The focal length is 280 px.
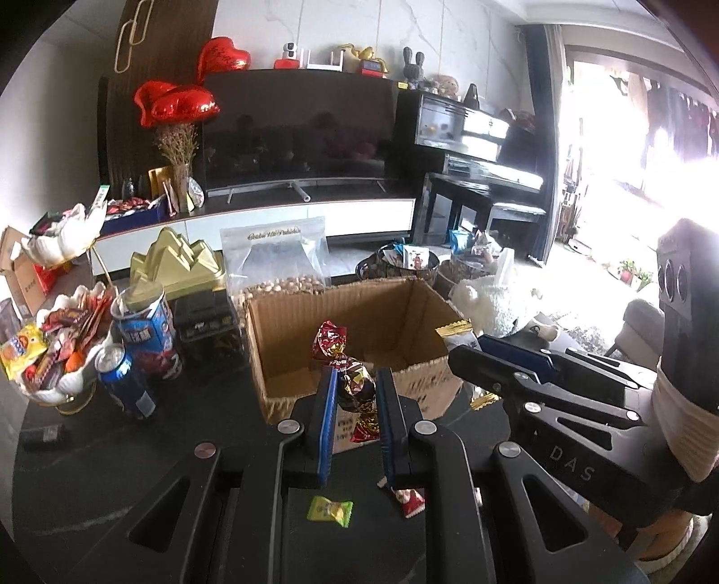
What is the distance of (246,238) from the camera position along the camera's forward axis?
0.466m

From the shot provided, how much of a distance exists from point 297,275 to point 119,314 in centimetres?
35.3

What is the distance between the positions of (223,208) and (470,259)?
3.927 ft

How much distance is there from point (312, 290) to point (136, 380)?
277 mm

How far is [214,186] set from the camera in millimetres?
1336

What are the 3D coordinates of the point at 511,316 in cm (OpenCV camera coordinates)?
(30.6, 2.3, 48.1)

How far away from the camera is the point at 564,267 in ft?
6.831

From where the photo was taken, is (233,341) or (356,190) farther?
(356,190)

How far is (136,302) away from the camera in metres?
0.335

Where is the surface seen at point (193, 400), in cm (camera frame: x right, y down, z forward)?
(-24.4, 14.2, 34.6)

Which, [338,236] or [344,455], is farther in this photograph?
[338,236]

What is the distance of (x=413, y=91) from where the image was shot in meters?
1.332

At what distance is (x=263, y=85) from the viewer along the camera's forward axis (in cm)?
108.7

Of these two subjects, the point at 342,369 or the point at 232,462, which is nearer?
the point at 232,462

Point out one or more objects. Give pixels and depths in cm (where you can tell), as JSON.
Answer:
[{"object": "red-and-gold foil candy", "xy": [353, 382], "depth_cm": 12.3}, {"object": "green candy", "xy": [329, 509], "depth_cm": 24.2}, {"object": "clear zip bag", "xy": [274, 256]}]

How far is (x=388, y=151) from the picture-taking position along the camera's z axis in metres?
1.622

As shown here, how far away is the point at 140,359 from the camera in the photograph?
0.316m

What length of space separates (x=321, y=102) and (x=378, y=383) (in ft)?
5.551
